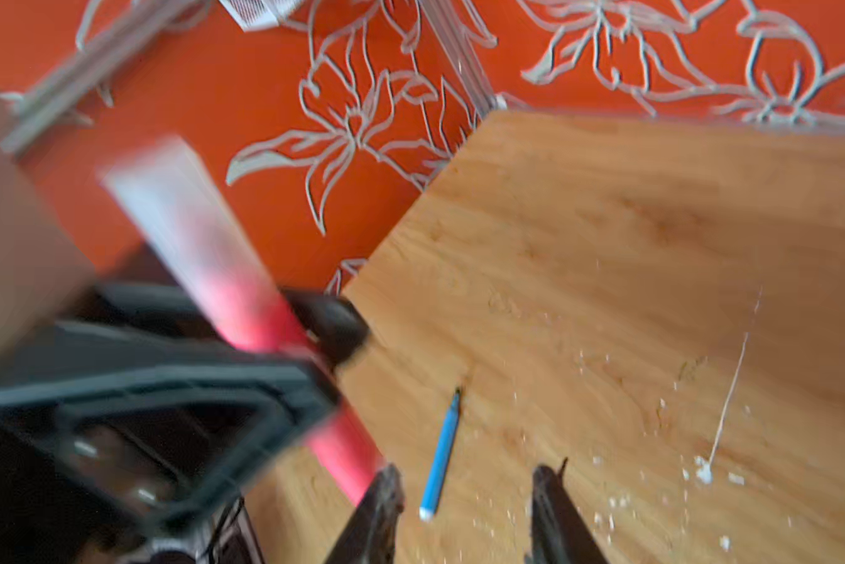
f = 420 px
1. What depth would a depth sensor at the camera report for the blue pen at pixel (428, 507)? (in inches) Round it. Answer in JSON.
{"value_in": 16}
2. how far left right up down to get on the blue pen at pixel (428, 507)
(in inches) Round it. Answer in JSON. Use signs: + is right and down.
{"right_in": -1, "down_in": 12}
